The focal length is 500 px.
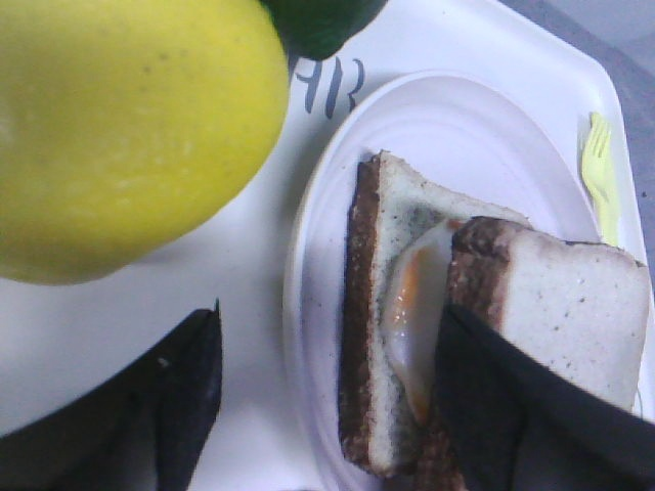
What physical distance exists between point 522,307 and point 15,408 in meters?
0.133

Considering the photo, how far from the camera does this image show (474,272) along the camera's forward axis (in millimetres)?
144

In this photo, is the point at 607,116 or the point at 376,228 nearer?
the point at 376,228

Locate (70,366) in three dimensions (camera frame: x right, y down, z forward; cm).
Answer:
(-6.5, 3.6, 12.7)

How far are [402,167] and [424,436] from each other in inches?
3.54

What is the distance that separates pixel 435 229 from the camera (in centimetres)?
16.9

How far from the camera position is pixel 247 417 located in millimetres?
155

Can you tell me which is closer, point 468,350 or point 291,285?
point 468,350

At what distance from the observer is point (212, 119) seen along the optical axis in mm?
95

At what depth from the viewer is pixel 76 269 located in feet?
0.311

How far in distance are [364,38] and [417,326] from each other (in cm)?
12.3

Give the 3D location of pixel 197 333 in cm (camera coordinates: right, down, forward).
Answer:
(-2.5, 2.2, 9.8)

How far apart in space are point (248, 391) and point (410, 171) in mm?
94

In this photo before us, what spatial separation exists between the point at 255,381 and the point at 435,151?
13.2 centimetres

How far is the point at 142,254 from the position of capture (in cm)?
10.2

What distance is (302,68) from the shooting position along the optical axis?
0.619ft

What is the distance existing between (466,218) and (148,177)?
0.134 m

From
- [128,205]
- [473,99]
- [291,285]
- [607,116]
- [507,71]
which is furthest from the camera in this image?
[607,116]

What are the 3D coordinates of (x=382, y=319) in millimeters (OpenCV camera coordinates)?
(18, 32, 163)

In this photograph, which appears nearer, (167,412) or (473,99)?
(167,412)

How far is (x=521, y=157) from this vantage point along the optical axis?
27.6 cm

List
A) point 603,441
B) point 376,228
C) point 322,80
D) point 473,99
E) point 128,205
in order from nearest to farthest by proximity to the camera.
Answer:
point 603,441
point 128,205
point 376,228
point 322,80
point 473,99

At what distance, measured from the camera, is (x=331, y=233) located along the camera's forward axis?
0.186m
